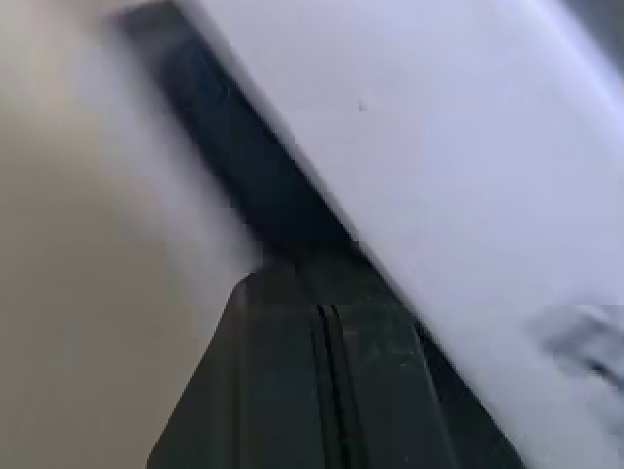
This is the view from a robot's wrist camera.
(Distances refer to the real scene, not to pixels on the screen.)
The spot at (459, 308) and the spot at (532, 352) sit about 0.7 cm from each other.
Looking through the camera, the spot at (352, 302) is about 7.0 cm away.
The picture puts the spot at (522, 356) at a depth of 6.8 cm.
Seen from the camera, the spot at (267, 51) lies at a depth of 7.3 cm.
